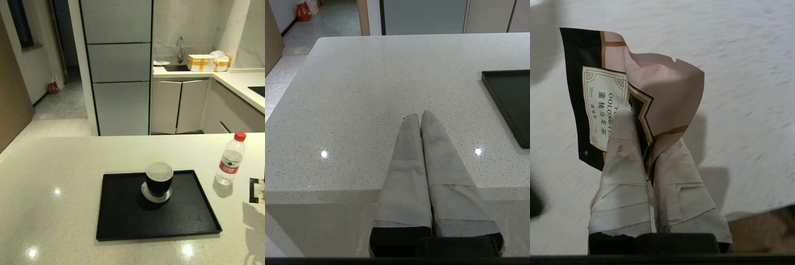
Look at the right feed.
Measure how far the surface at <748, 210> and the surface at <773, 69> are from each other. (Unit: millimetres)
128 millimetres
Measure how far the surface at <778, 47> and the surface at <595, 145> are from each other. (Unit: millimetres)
147 millimetres
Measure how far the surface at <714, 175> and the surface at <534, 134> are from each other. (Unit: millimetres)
175 millimetres
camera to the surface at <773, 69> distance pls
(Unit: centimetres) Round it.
19 centimetres
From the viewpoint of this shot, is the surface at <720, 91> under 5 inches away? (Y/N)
N
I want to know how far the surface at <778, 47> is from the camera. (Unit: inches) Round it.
7 inches
